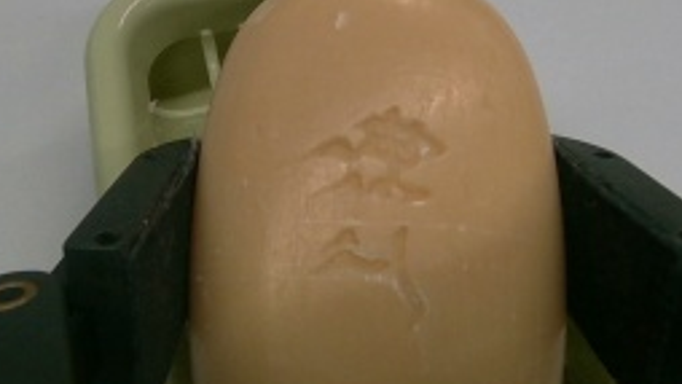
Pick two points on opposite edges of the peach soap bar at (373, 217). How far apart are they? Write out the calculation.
Real size ≈ 5.0 cm
Endpoints: (194, 217), (559, 217)
Size in pixels = 559 - 194 = 365 px
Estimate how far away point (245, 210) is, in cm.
7.4
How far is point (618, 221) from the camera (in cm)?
7.3
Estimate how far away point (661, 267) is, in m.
0.07
